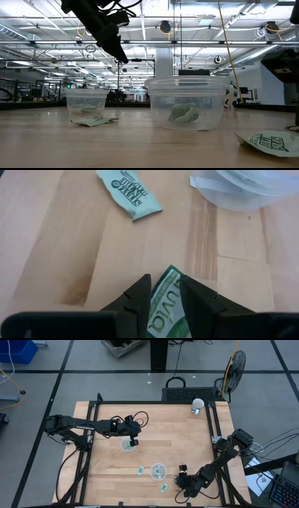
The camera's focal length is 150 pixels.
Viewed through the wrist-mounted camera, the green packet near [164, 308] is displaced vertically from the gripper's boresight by 1.6 cm down.
